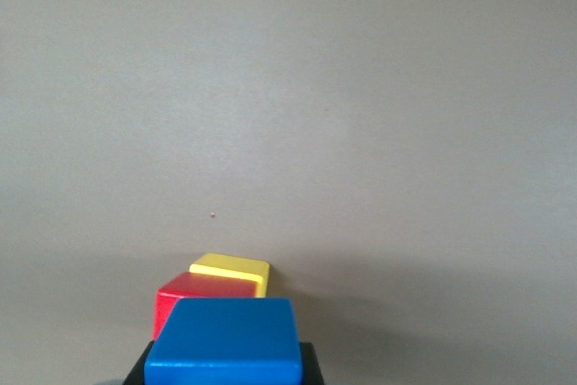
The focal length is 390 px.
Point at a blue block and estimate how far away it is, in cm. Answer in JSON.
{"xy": [224, 361], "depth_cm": 12.4}
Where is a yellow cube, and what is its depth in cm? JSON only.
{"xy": [218, 265], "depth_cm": 26.8}
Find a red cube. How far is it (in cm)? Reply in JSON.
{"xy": [188, 285], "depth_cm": 22.3}
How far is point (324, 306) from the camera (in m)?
0.298
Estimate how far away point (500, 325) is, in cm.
28.6
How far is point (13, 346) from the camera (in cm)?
32.8
